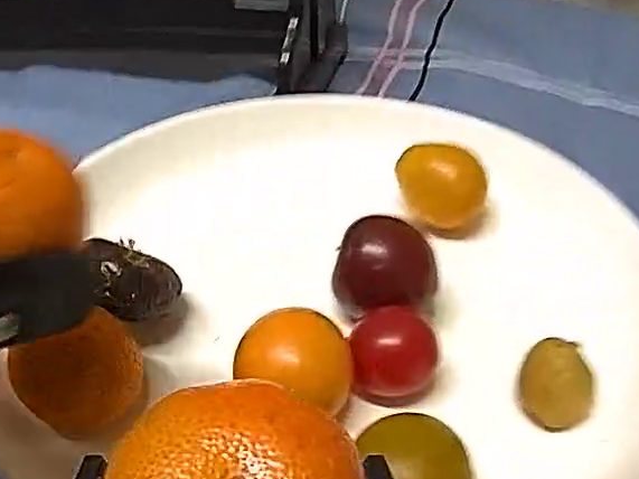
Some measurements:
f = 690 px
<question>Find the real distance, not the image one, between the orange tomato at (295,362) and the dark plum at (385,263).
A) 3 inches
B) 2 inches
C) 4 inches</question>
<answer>B</answer>
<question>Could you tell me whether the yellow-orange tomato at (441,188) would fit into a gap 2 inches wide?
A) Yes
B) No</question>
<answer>A</answer>
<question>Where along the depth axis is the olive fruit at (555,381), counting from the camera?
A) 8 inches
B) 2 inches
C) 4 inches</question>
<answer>A</answer>
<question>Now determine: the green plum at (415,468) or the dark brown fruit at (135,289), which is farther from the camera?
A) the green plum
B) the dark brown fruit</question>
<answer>B</answer>
